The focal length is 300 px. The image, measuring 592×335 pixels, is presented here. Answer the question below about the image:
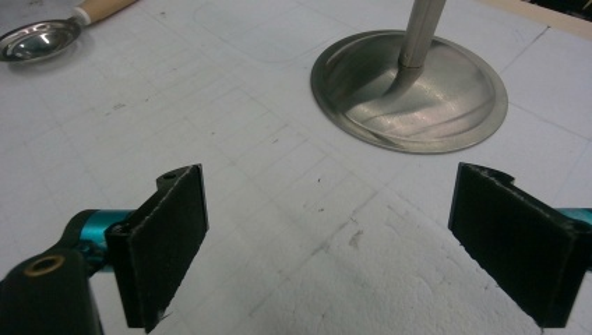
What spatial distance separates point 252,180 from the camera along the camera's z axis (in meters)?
0.185

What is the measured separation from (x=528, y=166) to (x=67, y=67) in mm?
363

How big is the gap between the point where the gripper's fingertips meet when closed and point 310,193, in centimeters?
6.6

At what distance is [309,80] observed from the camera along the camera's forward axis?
0.794ft

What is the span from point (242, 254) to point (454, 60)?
21.7 cm

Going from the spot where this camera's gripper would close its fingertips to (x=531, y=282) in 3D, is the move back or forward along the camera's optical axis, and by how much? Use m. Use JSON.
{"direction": "back", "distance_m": 0.044}

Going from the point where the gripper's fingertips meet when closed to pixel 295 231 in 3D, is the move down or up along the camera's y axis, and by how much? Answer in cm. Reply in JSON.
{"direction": "down", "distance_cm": 2.8}

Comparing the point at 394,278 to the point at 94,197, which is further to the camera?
the point at 94,197

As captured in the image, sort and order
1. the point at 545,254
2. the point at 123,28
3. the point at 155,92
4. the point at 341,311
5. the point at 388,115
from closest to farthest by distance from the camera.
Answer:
the point at 545,254, the point at 341,311, the point at 388,115, the point at 155,92, the point at 123,28

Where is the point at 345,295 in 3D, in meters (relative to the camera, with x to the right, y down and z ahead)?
(0.024, 0.061, 0.143)

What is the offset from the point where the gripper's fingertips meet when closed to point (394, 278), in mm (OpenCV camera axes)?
(39, 47, 34)

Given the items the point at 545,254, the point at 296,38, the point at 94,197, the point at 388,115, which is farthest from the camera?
the point at 296,38

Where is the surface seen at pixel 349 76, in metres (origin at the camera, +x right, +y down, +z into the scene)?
(0.042, -0.071, 0.235)

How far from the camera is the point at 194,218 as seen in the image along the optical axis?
0.091 meters

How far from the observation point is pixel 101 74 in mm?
257

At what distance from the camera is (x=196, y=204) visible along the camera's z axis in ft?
0.305

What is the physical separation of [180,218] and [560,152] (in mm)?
226

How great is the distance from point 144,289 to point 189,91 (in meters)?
0.201

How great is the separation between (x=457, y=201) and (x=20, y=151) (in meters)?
0.265

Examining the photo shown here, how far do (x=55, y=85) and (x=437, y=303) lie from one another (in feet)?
1.037

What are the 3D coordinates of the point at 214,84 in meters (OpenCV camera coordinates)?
(-0.065, -0.067, 0.244)

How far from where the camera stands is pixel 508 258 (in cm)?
7.4

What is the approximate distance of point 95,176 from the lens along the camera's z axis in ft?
0.628

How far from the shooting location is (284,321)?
0.449 ft

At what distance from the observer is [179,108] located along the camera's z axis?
0.227m

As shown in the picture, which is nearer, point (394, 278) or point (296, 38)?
point (394, 278)
